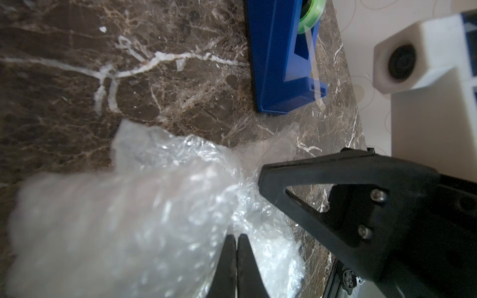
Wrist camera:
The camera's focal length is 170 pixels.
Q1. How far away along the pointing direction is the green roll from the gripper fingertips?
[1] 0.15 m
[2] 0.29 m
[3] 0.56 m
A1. 1

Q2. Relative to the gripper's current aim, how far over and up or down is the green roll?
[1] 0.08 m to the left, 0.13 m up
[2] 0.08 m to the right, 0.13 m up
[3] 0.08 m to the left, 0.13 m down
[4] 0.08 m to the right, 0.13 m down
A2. 2

